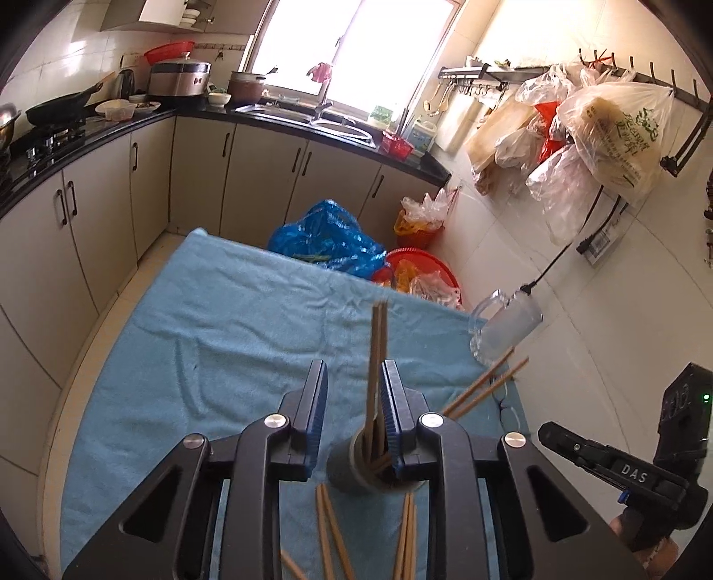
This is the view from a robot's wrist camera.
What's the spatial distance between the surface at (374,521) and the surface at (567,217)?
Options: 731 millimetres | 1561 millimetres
731 millimetres
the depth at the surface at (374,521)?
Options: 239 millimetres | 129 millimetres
239 millimetres
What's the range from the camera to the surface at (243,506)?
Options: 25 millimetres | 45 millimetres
45 millimetres
